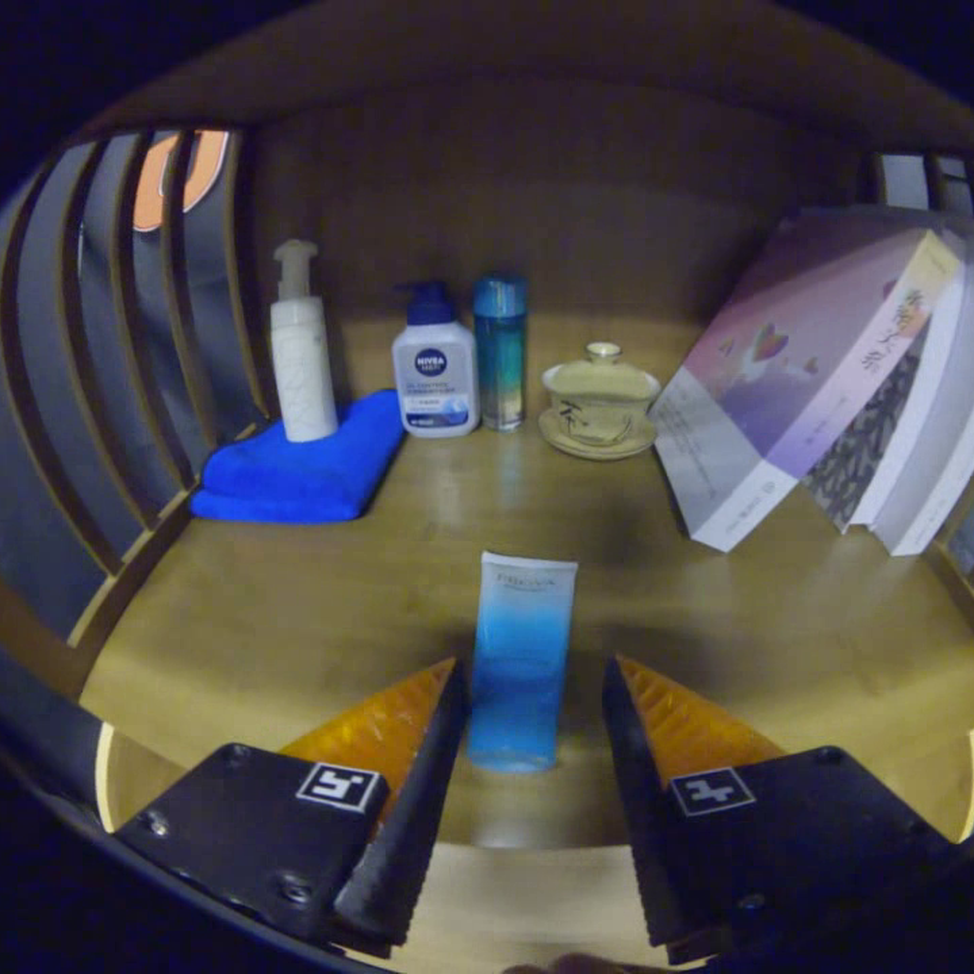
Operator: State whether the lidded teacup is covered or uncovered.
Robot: Covered by its lid
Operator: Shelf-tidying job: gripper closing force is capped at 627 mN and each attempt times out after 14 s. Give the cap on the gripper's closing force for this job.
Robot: 627 mN
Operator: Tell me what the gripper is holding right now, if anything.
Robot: The gripper isn't holding anything; its jaws are open on either side of a blue tube.
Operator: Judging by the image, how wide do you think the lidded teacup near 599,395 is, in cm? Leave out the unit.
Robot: 6.9
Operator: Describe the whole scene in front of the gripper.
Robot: A wooden shelf with slatted sides holds a white pump bottle by a blue cloth, a Nivea Men pump bottle, a teal bottle, a lidded teacup on a saucer and a propped-up book or box with a pink and purple cover. In front, a blue and white tube stands between the open black and orange jaws of the gripper.
